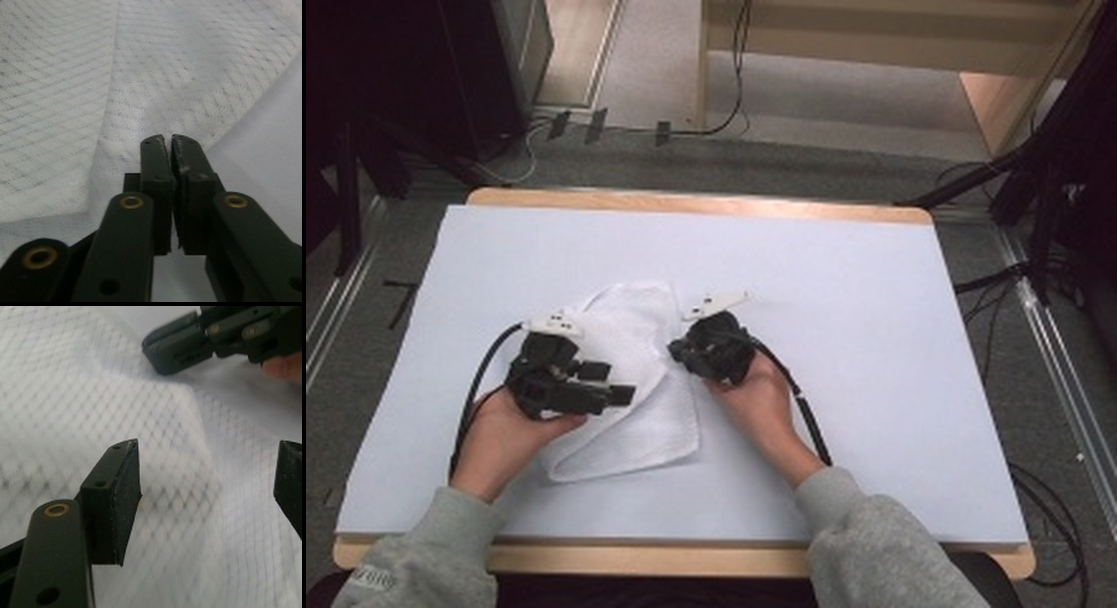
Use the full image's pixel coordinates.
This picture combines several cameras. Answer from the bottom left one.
direct distance the cloth located at (41, 400)–point (185, 427)	8.8 cm
depth reading for point (264, 347)	14.6 cm
Euclidean distance point (241, 356) to point (38, 358)	15.1 cm
